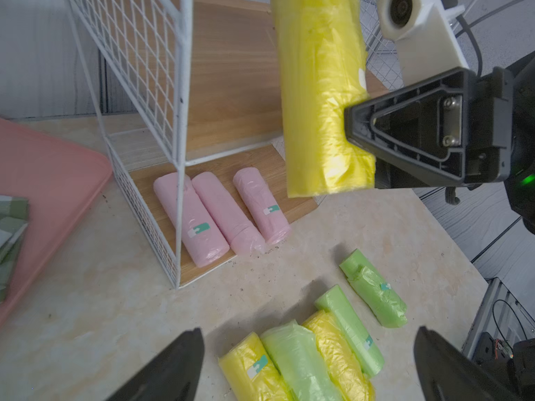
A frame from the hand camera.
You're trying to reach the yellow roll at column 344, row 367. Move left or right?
right
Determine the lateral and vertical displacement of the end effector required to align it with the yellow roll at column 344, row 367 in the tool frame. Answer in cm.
5.6 to the right; 23.7 down
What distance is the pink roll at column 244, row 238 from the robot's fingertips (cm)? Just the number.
24.9
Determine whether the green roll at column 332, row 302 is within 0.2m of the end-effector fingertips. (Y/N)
N.
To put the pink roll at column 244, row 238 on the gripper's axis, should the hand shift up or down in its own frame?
down
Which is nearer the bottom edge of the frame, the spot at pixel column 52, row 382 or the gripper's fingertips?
The spot at pixel column 52, row 382.
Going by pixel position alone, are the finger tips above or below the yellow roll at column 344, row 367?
Above.
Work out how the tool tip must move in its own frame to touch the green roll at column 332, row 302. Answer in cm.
4.7 to the right; 20.2 down; 20.0 forward
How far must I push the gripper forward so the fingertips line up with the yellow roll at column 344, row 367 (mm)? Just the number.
127
